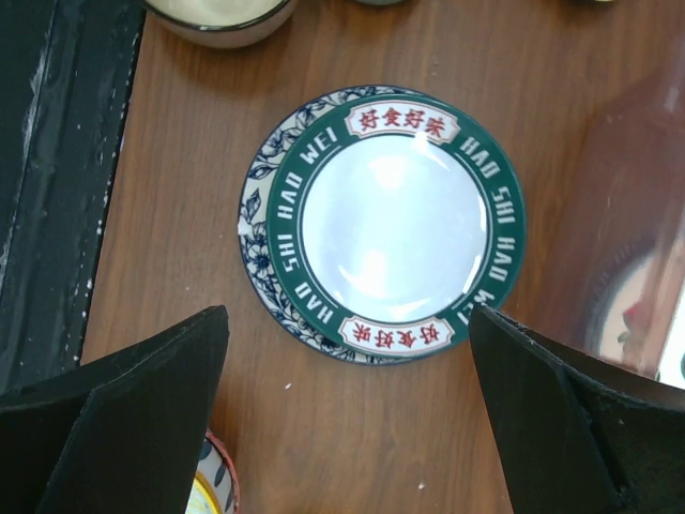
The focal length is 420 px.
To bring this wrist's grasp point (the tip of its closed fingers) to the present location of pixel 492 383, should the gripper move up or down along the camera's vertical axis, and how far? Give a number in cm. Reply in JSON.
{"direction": "down", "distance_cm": 1.8}

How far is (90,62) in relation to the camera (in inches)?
12.66

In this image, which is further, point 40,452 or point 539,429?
point 539,429

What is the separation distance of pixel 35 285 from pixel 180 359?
28.5 cm

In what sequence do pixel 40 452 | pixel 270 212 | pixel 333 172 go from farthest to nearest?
pixel 333 172
pixel 270 212
pixel 40 452

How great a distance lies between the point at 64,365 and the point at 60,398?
30.8 centimetres

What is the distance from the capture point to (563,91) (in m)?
0.37

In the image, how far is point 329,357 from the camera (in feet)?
1.12

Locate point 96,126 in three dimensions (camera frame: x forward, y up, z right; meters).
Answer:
(0.322, 0.106, -0.197)

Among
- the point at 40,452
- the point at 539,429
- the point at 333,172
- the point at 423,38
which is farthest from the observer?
the point at 423,38

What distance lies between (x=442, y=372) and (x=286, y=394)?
130 millimetres

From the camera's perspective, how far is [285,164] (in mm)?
306

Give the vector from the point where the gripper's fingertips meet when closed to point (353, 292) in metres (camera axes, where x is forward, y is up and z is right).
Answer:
(0.178, -0.005, 0.004)

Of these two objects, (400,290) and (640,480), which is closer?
(640,480)

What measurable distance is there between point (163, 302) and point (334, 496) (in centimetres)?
20.8

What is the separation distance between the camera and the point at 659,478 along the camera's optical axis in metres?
0.06

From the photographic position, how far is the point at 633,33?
1.228 feet

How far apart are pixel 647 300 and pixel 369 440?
0.23 m

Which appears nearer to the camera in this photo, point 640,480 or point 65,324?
point 640,480

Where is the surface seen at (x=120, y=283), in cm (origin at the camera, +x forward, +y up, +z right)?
(32.5, -1.5, -17.9)

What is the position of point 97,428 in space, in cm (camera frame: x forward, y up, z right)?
(7.4, -2.9, -4.5)

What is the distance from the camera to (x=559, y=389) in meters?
0.09

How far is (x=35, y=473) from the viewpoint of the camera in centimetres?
6.1

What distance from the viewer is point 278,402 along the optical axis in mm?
337

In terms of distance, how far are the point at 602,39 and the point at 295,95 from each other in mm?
278

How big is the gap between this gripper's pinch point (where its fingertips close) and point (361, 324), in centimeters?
17.5

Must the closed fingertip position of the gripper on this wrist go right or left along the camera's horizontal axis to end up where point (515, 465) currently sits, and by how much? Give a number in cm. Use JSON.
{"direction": "right", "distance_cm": 4.4}
